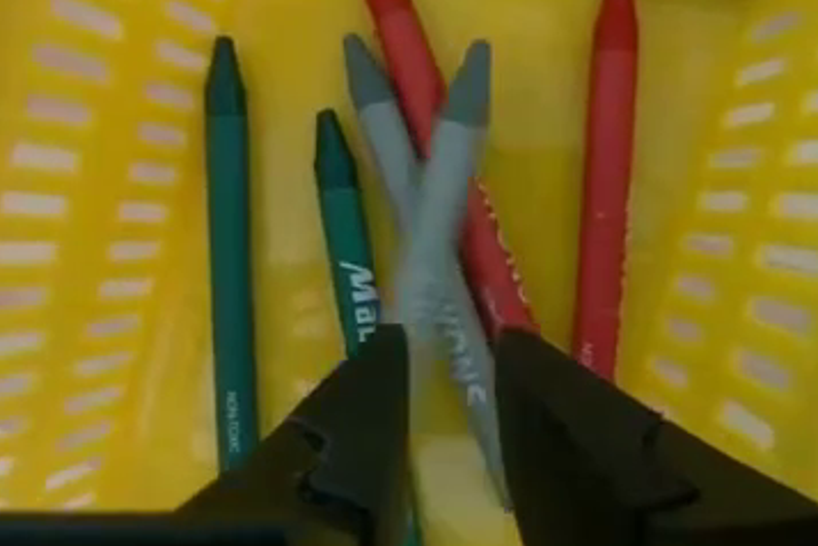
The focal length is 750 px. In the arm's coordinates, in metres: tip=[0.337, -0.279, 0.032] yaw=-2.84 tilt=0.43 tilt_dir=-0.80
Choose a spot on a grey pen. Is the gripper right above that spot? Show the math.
Grey pen: at (381, 120)
Going straight down, the gripper lands at: (473, 335)
Gap right in the picture ≈ -0.016 m
Gap up in the picture ≈ 0.039 m
Picture right, in the arm's axes = (cos(yaw), sin(yaw)) = (cos(-2.84), sin(-2.84)) = (-0.955, -0.297)
Picture up, in the arm's axes = (-sin(yaw), cos(yaw)) = (0.297, -0.955)
Move = gap right · picture right + gap up · picture up = -0.016 · (-0.955, -0.297) + 0.039 · (0.297, -0.955) = (0.027, -0.032) m
Goal = tip + move = (0.337, -0.279) + (0.027, -0.032) = (0.364, -0.311) m
Length of the move = √(0.027² + (-0.032)²) = 0.042 m
Lined up (within 0.02 m)? 0.042 ≥ 0.02, so no
